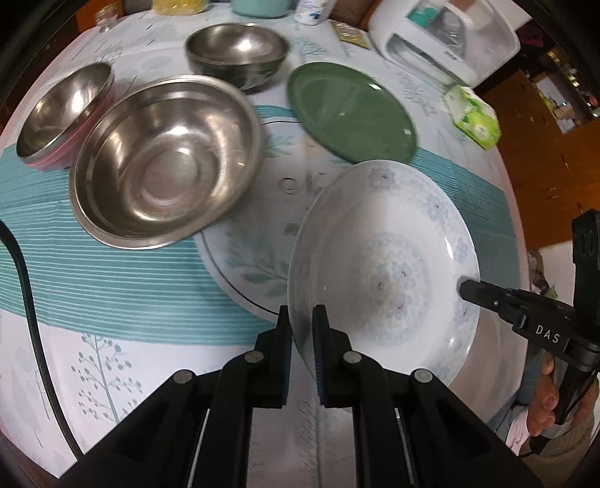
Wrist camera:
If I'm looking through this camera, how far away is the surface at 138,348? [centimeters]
The surface at 138,348 sits about 13.7 centimeters away.
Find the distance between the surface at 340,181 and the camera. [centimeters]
Around 13.3 centimeters.
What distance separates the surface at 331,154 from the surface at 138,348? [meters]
Close to 0.249 meters.
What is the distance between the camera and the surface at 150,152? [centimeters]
Approximately 15.7 centimeters.
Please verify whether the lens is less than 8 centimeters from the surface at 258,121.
no
